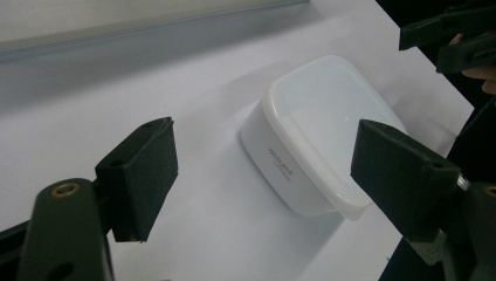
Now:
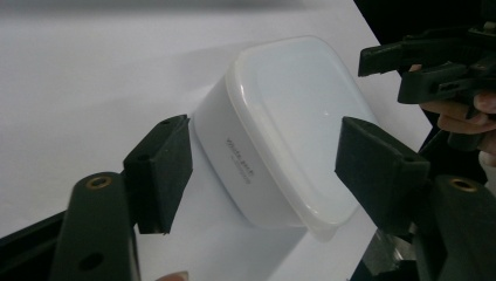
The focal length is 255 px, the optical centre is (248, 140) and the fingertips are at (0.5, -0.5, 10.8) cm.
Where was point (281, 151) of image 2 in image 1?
[311, 153]
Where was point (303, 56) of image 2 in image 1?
[323, 73]
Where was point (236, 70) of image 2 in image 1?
[270, 95]
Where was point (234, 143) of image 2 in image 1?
[274, 151]
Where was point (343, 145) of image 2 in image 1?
[360, 149]
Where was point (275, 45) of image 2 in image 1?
[298, 68]
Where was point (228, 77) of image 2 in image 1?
[264, 101]
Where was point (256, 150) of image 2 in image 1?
[292, 154]
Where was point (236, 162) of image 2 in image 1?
[278, 165]
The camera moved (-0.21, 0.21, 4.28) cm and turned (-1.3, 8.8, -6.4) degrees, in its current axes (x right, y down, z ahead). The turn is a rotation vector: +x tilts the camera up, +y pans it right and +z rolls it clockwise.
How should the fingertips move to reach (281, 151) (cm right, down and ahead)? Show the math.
In image 1: (311, 153)
Lens distortion: small
Without the rotation = (311, 153) rotated by (1.3, -8.8, 6.4) degrees = (269, 152)
Disparity in x = 269 − 281 = -12 px
Pixels from centre = 269 − 248 = 21 px
Depth = (focal length × move right − pixels from centre × move ahead) / disparity = (255 × (-0.21) − 21 × 4.28) / (-12) = (-53.55 − 89.88) / (-12) = -143.43 / (-12) = 12.0 cm
Right of the camera = (x − centre x) × depth / focal length = (281 − 248) × 12.0 / 255 = 1.6 cm
Down from the camera = (y − centre y) × depth / focal length = (151 − 140) × 12.0 / 255 = 0.5 cm
Offset = (right, down, depth) − fingertips = (1.6, 0.5, 12.0) − (0.5, -0.5, 10.8) = (1.1, 1.0, 1.2) cm
Is that point where the fingertips would close? maybe
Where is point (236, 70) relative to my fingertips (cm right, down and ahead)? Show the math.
In image 1: (270, 95)
Lens distortion: small
Without the rotation = (270, 95) rotated by (1.3, -8.8, 6.4) degrees = (236, 90)
Disparity in y = 90 − 70 = 20 px
Pixels from centre = 90 − 140 = -50 px
Depth = (focal length × move down − pixels from centre × move ahead) / disparity = (255 × 0.21 − (-50) × 4.28) / 20 = (53.55 − (-214)) / 20 = 267.55 / 20 = 13.4 cm
Right of the camera = (x − centre x) × depth / focal length = (236 − 248) × 13.4 / 255 = -0.6 cm
Down from the camera = (y − centre y) × depth / focal length = (70 − 140) × 13.4 / 255 = -3.7 cm
Offset = (right, down, depth) − fingertips = (-0.6, -3.7, 13.4) − (0.5, -0.5, 10.8) = (-1.1, -3.2, 2.6) cm
Is that point where the fingertips would close? no
